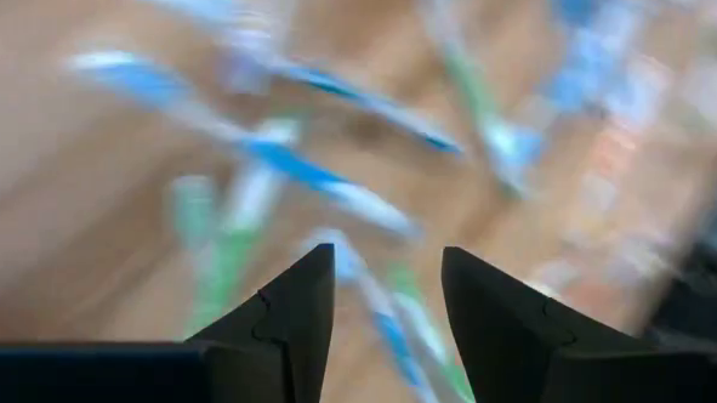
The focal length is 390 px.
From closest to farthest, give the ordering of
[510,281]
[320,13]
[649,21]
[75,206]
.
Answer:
[510,281]
[75,206]
[320,13]
[649,21]

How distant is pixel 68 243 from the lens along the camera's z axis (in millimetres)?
164

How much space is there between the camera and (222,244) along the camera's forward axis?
19.3 cm

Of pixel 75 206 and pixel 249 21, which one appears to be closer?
pixel 75 206

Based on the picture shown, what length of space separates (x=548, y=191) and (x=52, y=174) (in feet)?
1.047

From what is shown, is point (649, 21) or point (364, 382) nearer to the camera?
point (364, 382)

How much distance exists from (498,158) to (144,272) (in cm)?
23.3

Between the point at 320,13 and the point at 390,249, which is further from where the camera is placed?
the point at 390,249

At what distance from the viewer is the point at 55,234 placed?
0.162 m

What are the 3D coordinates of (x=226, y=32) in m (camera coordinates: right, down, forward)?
(-0.064, -0.082, 0.188)

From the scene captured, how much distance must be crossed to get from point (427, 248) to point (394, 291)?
1.43 inches

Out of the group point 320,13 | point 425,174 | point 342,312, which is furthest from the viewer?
point 425,174

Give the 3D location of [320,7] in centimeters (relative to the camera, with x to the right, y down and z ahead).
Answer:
(-2.0, -10.5, 21.1)

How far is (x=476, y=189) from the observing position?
0.276 m

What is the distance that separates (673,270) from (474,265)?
16.80 inches

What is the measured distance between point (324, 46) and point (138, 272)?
0.484 feet

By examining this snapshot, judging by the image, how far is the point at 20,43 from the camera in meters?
0.151

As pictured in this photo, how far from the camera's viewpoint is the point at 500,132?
0.283m

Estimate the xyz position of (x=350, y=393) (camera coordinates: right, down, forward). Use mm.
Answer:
(-5, 117, 239)

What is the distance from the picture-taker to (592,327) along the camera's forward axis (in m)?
0.064

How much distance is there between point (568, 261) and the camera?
33.0 centimetres

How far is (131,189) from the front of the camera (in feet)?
0.571

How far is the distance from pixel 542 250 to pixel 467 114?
0.132 meters
